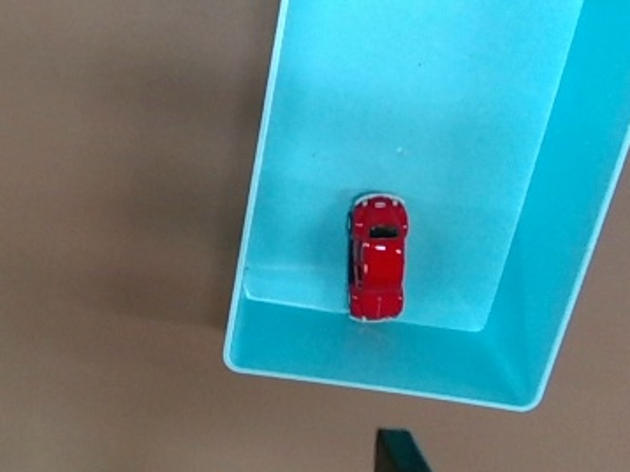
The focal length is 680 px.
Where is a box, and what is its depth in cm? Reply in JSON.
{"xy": [620, 161], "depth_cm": 42.9}
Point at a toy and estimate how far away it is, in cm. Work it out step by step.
Location: (377, 258)
Opposite edges: (376, 321), (380, 194)
Size in pixels = sqrt((380 - 376)^2 + (321 - 194)^2) = 127 px
Physical size: about 10.5 cm
Depth = focal length * physical size / size in pixels = 680 * 10.5 / 127 = 56.2 cm
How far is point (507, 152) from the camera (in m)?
0.541
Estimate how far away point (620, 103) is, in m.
0.434
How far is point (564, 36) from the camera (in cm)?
51.2
